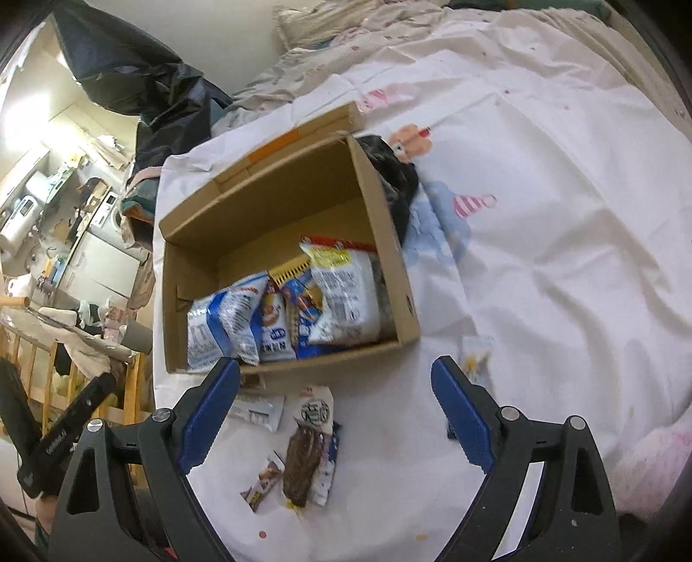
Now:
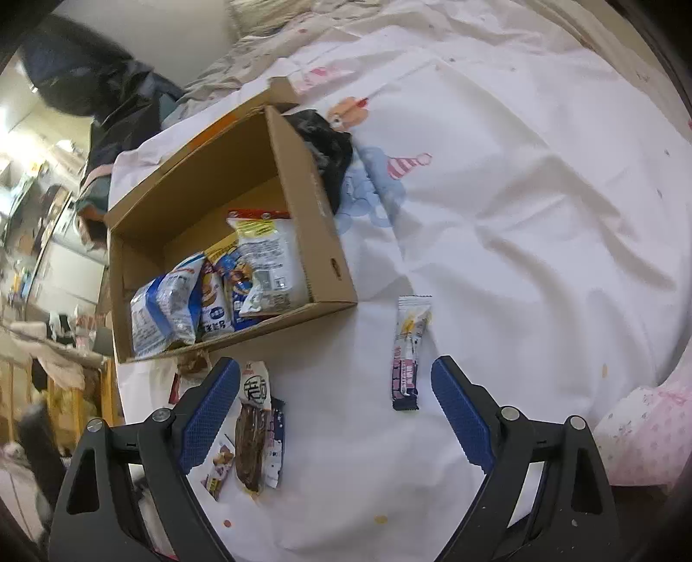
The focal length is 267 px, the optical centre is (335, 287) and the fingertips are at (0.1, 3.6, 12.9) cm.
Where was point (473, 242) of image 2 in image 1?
[531, 287]
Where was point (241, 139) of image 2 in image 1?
[315, 164]
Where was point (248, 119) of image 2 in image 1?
[330, 146]
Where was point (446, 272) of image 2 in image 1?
[506, 315]
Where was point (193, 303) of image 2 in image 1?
[254, 323]
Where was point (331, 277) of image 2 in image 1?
[407, 315]
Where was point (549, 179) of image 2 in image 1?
[600, 230]
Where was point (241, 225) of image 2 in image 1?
[315, 252]
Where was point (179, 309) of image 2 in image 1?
[242, 329]
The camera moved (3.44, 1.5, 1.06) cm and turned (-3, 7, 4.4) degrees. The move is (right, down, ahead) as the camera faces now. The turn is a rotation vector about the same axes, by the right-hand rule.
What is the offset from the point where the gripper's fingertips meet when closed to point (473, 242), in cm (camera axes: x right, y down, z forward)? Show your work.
In image 1: (531, 287)
Lens distortion: too large to triangulate
Estimated depth ≈ 20.6 cm
Right of the camera ≈ 12.0 cm
Down from the camera ≈ -3.9 cm
Offset = (right, down, depth) − fingertips = (12.0, -3.9, 20.6) − (0.1, 3.6, 12.9) = (11.9, -7.5, 7.7) cm
If I closed now, would that point be between the fingertips? no
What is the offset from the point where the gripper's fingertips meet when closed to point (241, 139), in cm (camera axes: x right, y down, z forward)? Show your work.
In image 1: (315, 164)
Lens distortion: too large to triangulate
Estimated depth ≈ 21.8 cm
Right of the camera ≈ -9.1 cm
Down from the camera ≈ -14.4 cm
Offset = (right, down, depth) − fingertips = (-9.1, -14.4, 21.8) − (0.1, 3.6, 12.9) = (-9.2, -18.0, 8.9) cm
If I closed now, would that point be between the fingertips? no
